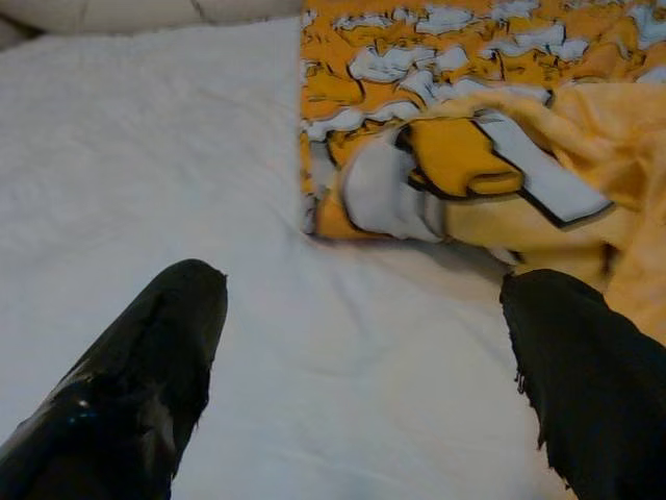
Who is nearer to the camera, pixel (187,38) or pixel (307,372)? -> pixel (307,372)
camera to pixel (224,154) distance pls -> 48.8 centimeters
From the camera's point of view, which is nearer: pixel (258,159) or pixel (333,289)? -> pixel (333,289)
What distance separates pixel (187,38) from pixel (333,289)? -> 81.1 centimeters
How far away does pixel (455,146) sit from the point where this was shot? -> 29.4 centimeters
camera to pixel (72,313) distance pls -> 31.6 centimeters
